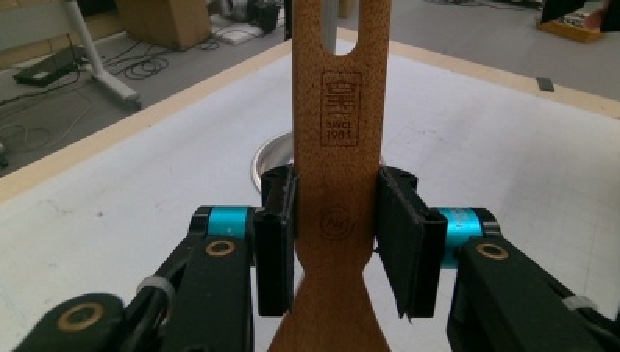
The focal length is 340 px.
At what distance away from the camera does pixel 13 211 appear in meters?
0.327

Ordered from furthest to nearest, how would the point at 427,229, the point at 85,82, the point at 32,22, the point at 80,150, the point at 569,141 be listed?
1. the point at 85,82
2. the point at 32,22
3. the point at 569,141
4. the point at 80,150
5. the point at 427,229

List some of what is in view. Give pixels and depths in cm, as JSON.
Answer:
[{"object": "spatula", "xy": [336, 185], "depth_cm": 9.8}]

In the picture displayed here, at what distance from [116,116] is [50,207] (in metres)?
1.453

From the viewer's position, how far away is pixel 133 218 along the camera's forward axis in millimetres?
325

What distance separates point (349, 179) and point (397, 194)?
0.055ft

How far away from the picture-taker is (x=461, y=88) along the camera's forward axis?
529mm

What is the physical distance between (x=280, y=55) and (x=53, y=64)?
6.334 ft

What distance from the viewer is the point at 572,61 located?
2.137m

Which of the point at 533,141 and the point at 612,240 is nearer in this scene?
the point at 612,240

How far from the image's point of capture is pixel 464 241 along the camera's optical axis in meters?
0.077

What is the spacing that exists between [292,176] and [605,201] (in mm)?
406

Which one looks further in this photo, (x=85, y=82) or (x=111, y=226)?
(x=85, y=82)

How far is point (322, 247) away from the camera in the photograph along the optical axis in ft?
0.321

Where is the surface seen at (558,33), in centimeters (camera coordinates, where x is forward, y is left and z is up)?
(248.3, -179.9, 103.1)

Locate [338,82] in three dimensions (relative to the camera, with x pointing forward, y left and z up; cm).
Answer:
(9.2, -0.8, 2.5)

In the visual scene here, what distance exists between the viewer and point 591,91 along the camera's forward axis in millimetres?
1853

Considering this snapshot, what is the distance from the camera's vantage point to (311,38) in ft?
0.294
